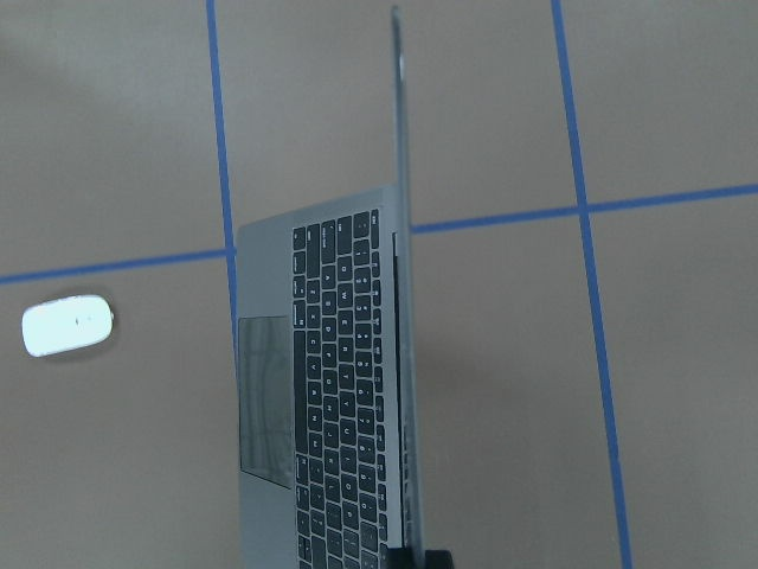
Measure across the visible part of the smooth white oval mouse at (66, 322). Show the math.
Physical size ≈ 5.7 cm
Opposite edges: (62, 299), (72, 349)
Apparent size = √((72 - 62)² + (349 - 299)²) = 51 px
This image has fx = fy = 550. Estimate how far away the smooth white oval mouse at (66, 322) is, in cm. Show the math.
Depth = focal length × physical size / apparent size = 550 × 5.7 / 51 = 61.5 cm
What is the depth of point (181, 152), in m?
0.633
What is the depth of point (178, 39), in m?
0.649
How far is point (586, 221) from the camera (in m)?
0.577
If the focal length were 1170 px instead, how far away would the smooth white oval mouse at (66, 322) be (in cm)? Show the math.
Depth = focal length × physical size / apparent size = 1170 × 5.7 / 51 = 130.8 cm
